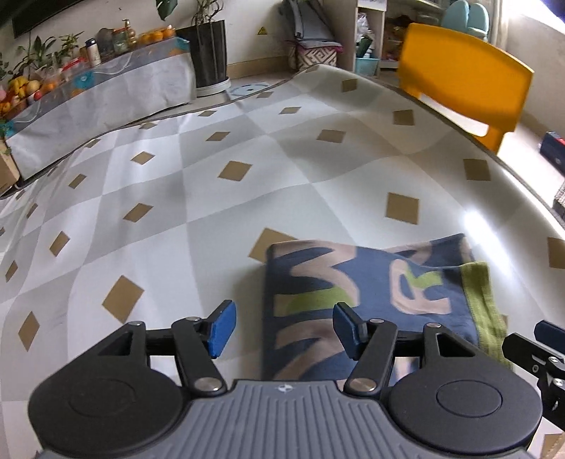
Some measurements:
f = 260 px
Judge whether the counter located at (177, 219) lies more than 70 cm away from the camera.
No

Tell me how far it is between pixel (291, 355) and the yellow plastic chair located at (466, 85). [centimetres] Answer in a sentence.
The yellow plastic chair located at (466, 85) lies at a distance from pixel (291, 355) of about 55.2 cm.

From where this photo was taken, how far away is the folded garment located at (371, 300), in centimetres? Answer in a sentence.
The camera is separated from the folded garment located at (371, 300) by 19.3 cm.

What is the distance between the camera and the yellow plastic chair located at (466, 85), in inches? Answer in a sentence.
The range from the camera to the yellow plastic chair located at (466, 85) is 13.7 in.

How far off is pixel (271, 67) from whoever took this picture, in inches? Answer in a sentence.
Pixel (271, 67) is at a depth of 62.4 in.

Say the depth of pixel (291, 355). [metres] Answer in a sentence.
The camera sees pixel (291, 355) at a depth of 0.183 m.

